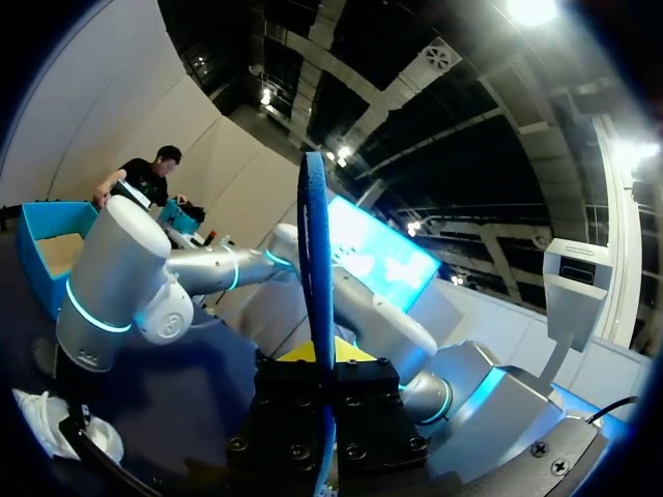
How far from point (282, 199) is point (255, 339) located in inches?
57.97

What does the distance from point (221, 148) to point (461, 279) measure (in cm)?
722.7

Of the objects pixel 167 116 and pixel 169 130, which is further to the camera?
pixel 169 130

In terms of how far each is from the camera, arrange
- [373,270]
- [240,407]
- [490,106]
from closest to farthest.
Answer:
[240,407] < [373,270] < [490,106]

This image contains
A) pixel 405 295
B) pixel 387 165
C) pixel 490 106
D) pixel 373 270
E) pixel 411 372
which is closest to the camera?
pixel 411 372

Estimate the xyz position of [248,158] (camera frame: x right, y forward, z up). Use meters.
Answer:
(-0.914, 2.175, 1.062)

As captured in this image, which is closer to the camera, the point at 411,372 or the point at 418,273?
the point at 411,372

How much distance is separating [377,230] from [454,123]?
2.89 m

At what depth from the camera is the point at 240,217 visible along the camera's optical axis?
6.925ft

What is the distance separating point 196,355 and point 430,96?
409.9 cm

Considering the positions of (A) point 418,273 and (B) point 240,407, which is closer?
(B) point 240,407

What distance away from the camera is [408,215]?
637.4 cm

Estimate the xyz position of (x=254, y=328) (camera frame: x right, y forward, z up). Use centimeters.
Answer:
(-77.2, 206.4, -77.0)

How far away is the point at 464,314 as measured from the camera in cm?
213.9

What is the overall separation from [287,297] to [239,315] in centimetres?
54.4

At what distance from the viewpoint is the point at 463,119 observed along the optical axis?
256.9cm

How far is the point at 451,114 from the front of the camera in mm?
2657

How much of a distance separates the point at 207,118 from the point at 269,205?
4.654 ft

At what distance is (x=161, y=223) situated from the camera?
4.692ft

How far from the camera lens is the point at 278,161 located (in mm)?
2187

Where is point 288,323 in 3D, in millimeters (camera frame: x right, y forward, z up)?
(-415, 2106, -704)

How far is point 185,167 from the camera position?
2.02 metres

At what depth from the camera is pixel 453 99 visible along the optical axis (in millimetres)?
2360
